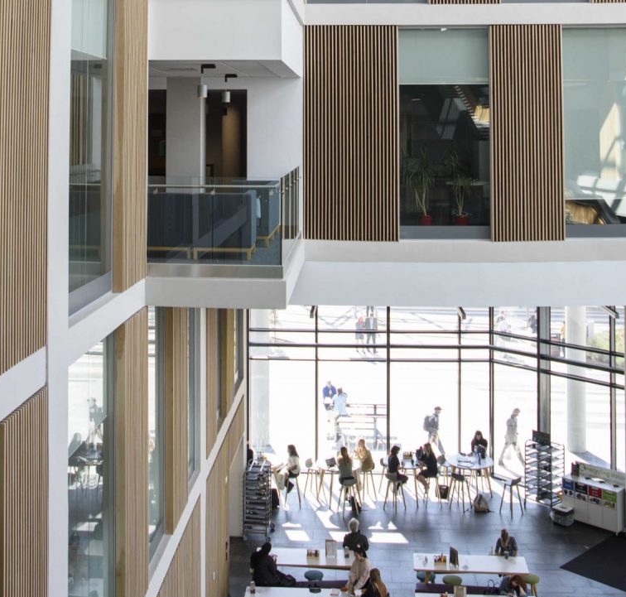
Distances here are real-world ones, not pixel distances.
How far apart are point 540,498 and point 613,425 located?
88.0 inches

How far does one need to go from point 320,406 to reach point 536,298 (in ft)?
30.9

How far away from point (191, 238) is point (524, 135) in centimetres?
636

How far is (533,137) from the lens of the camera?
12850mm

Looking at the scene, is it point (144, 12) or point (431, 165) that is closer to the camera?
point (144, 12)

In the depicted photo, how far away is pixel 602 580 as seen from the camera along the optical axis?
48.7 feet

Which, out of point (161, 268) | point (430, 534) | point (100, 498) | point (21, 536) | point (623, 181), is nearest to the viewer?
point (21, 536)

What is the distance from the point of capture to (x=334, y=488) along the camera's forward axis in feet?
64.2

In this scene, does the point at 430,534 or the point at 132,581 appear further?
the point at 430,534

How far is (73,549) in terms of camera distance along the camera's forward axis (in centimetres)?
613

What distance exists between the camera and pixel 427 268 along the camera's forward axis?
1283 cm

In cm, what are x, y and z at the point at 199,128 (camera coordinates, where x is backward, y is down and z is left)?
(-1255, -239, 161)

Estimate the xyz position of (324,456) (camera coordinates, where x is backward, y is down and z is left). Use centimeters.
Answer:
(-2129, 385, -27)

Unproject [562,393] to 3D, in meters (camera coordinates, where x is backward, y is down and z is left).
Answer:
(-19.61, 2.14, -5.60)

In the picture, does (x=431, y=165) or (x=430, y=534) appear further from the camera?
(x=430, y=534)

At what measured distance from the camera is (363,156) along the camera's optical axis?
13016 millimetres

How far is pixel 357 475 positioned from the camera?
19028mm

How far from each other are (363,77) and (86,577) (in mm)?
8732

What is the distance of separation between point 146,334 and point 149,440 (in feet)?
3.51

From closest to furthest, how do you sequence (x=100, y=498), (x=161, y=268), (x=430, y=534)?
(x=100, y=498) → (x=161, y=268) → (x=430, y=534)

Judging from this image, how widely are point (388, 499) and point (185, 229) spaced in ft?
39.6

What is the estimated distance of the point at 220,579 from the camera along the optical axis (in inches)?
537

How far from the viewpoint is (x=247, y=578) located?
15172mm
